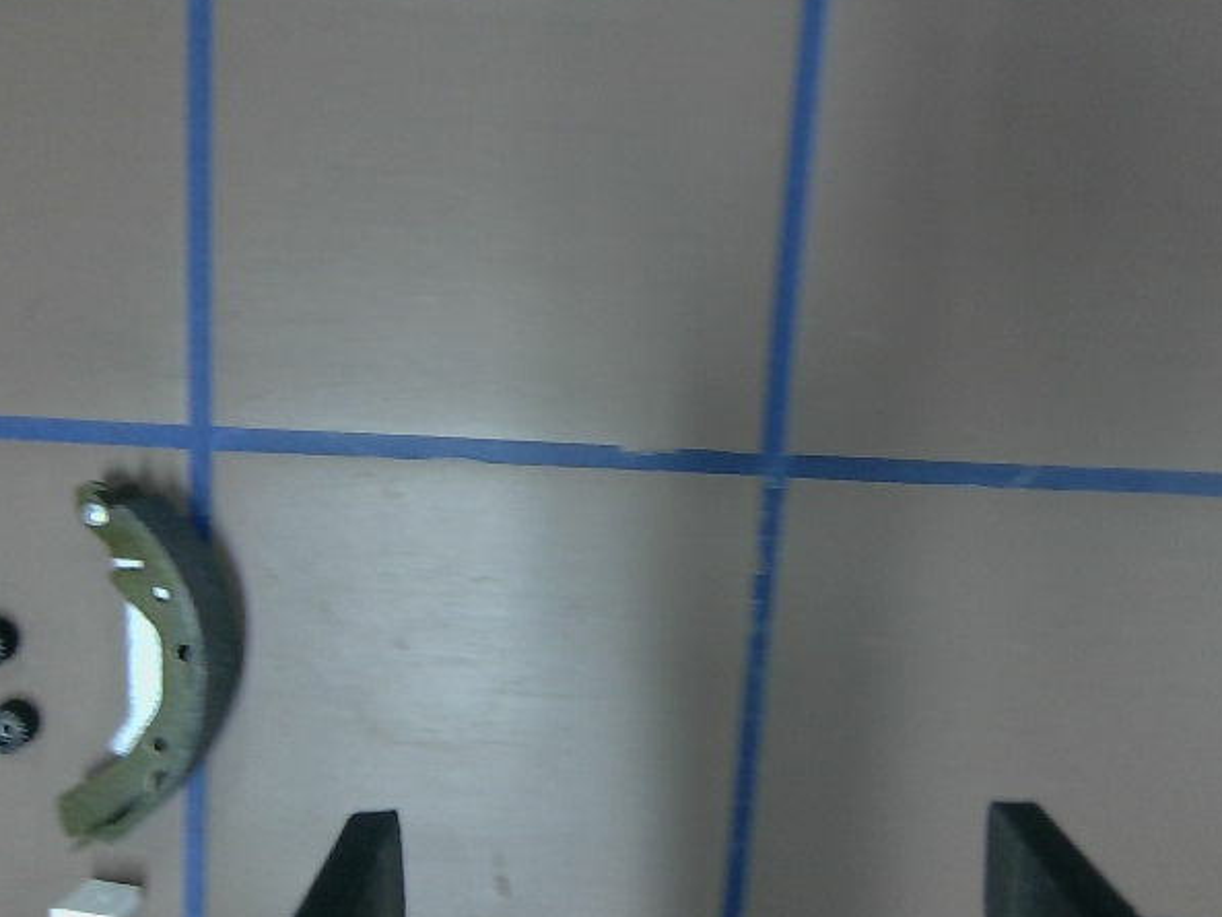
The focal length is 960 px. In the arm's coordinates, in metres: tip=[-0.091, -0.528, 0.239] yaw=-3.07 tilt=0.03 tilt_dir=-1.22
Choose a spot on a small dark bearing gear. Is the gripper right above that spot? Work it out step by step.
Small dark bearing gear: at (11, 726)
Going straight down, the gripper lands at: (652, 568)
Error right in the image ≈ -0.278 m
Error up in the image ≈ -0.065 m
Image right, in the arm's axes = (cos(yaw), sin(yaw)) = (cos(-3.07), sin(-3.07)) = (-0.997, -0.072)
Image up, in the arm's axes = (-sin(yaw), cos(yaw)) = (0.072, -0.997)
Move = error right × image right + error up × image up = -0.278 × (-0.997, -0.072) + (-0.065) × (0.072, -0.997) = (0.272, 0.085) m
New position = tip + move = (-0.091, -0.528) + (0.272, 0.085) = (0.181, -0.443) m
Length of the move = √(0.272² + 0.085²) = 0.285 m
Lined up (within 0.02 m)? 0.285 ≥ 0.02, so no
